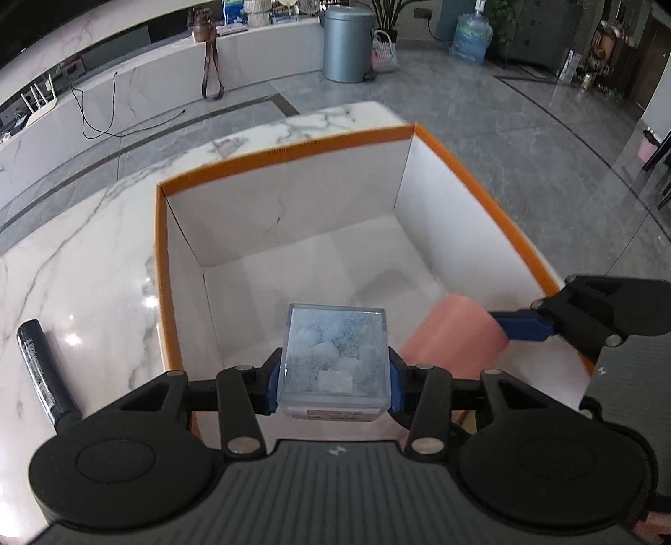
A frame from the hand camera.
Tell me how far into the scene the point at (266,81) sits, measured from the camera.
A. 52.5 inches
B. 95.4 inches
C. 28.9 inches
A
Tell me how far into the scene the point at (87,137) sits, measured from the camera.
A. 79.7 inches
B. 158.5 inches
C. 315.3 inches
D. 40.1 inches
D
Tell me how far into the scene the point at (516,49) sits, measured from the camera.
A. 66.4 inches
B. 186.2 inches
C. 132.0 inches
D. 93.7 inches
A
Tell me how far into the scene the point at (163,130) sits, measured from the camera.
A. 43.6 inches
B. 7.6 inches
C. 13.6 inches
D. 24.3 inches
A
